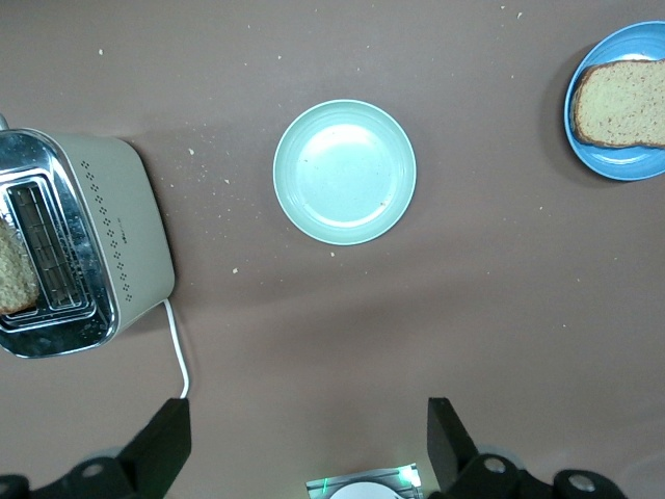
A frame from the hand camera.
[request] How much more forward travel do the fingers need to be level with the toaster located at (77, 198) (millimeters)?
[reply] approximately 265 mm
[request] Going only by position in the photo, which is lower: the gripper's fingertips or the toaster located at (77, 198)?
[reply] the gripper's fingertips
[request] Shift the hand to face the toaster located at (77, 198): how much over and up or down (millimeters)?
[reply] left by 262 mm / up by 98 mm
